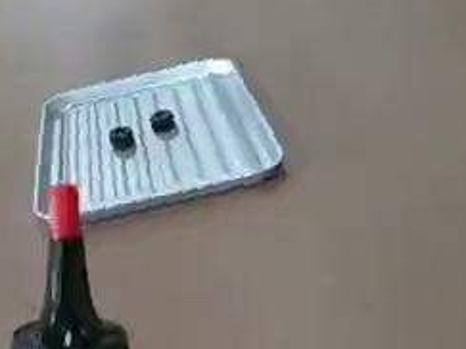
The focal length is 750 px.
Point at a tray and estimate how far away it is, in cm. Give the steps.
Position in the image: (221, 148)
Opposite edges: (36, 165), (261, 114)
Apparent span = √((261 − 36)² + (165 − 114)²) = 231 px
Real span ≈ 20.0 cm
Distance = focal length × real span ÷ apparent span = 750 × 20.0 ÷ 231 = 64.9 cm
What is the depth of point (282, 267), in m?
0.47
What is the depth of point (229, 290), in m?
0.46
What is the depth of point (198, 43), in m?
0.87
